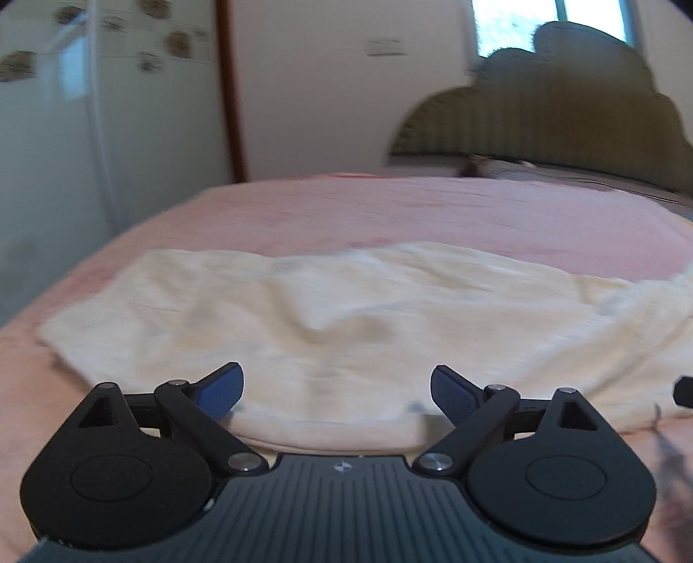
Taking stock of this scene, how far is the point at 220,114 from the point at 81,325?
4.900ft

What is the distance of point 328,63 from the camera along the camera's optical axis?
4.114ft

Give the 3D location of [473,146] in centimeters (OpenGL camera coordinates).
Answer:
(57.2, 61.1, -130.5)

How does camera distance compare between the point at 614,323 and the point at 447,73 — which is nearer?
the point at 614,323

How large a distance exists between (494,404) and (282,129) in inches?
62.60

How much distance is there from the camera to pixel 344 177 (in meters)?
0.66

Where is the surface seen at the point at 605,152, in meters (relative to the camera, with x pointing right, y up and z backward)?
(1.287, 0.652, -1.135)

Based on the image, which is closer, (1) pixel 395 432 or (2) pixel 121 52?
(1) pixel 395 432

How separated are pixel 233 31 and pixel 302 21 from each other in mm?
355

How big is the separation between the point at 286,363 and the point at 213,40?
5.578 feet

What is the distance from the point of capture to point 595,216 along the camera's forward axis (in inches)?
17.09

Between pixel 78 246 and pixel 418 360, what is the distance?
3.012 ft

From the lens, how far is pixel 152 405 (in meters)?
0.08

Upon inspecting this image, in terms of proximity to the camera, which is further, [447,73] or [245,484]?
[447,73]

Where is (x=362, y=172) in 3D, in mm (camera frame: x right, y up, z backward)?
(77, 513, -1475)

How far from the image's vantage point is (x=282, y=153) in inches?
58.64

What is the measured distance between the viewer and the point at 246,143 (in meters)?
1.48

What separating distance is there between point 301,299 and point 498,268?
0.15m

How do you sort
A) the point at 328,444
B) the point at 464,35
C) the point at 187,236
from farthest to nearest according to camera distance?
1. the point at 464,35
2. the point at 187,236
3. the point at 328,444

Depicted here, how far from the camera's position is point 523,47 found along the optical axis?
1068 mm

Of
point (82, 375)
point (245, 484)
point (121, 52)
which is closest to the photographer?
point (245, 484)

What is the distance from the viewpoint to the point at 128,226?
867mm

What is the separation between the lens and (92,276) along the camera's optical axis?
303 millimetres
